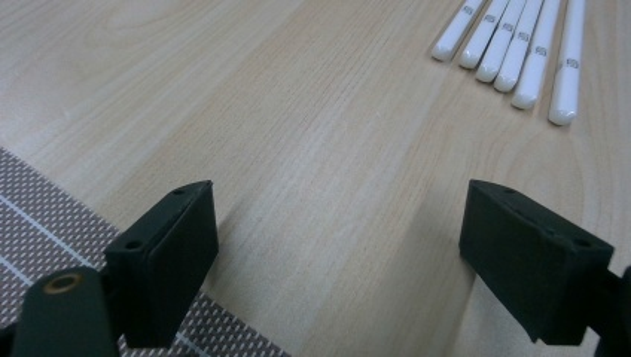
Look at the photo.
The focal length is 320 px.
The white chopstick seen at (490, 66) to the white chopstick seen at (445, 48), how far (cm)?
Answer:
2.1cm
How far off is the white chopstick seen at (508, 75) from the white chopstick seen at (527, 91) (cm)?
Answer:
1.0cm
